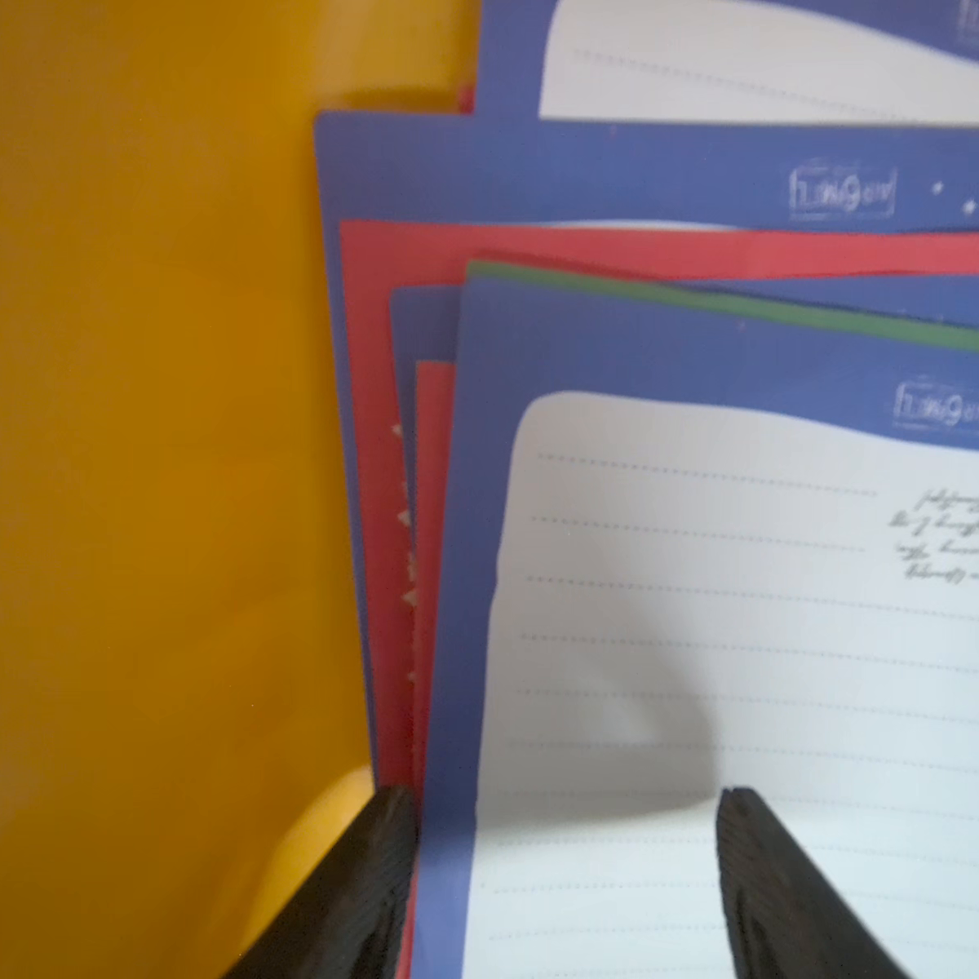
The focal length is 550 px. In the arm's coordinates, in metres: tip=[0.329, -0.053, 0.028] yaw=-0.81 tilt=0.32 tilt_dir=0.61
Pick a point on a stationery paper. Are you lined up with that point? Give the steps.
Stationery paper: pixel (923, 579)
Spot straight below the gripper: (556, 778)
Gap right in the image ≈ 0.063 m
Gap up in the image ≈ 0.037 m
Image right, in the arm's axes = (cos(yaw), sin(yaw)) = (cos(-0.81), sin(-0.81)) = (0.689, -0.724)
Image up, in the arm's axes = (-sin(yaw), cos(yaw)) = (0.724, 0.689)
Move = gap right * image right + gap up * image up = 0.063 * (0.689, -0.724) + 0.037 * (0.724, 0.689) = (0.070, -0.020) m
Goal = tip + move = (0.329, -0.053) + (0.070, -0.020) = (0.399, -0.073) m
Distance to move = sqrt(0.070^2 + (-0.020)^2) = 0.073 m
Lined up (within 0.02 m)? 0.073 >= 0.02, so no
